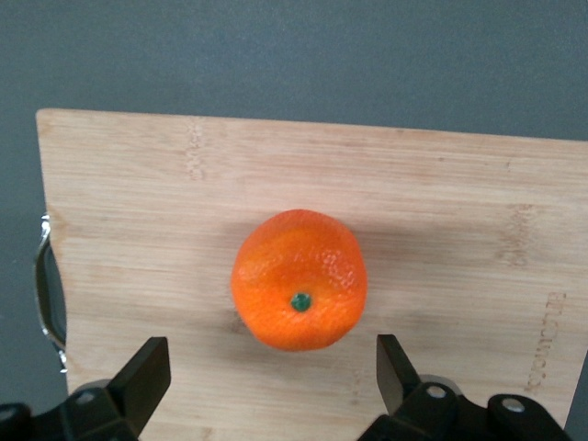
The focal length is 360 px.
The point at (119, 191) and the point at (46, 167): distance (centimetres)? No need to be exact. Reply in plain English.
Around 5 centimetres, point to point.

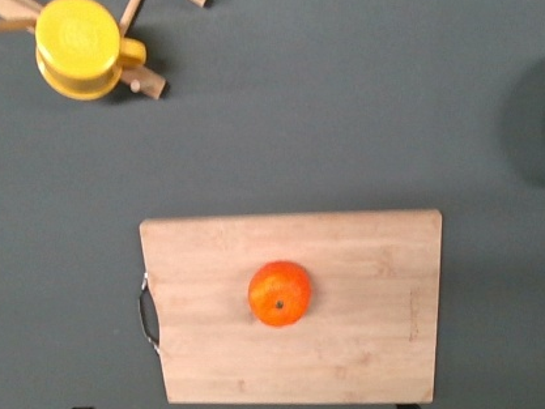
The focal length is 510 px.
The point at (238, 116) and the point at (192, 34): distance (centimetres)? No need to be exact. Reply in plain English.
Around 9 centimetres, point to point.

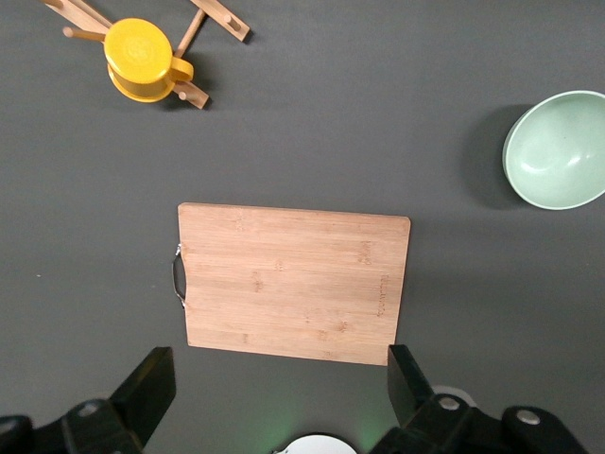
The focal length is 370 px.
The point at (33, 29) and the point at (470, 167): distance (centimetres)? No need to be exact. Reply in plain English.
Around 61 centimetres, point to point.

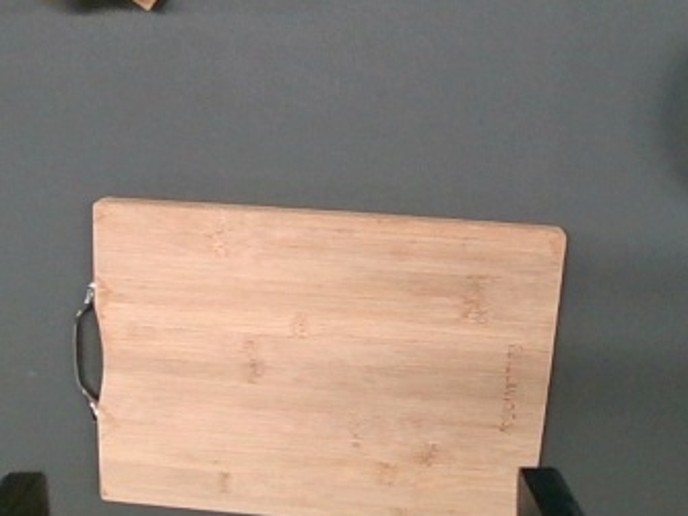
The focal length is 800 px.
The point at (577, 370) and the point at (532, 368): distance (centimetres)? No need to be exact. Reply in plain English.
Around 4 centimetres, point to point.

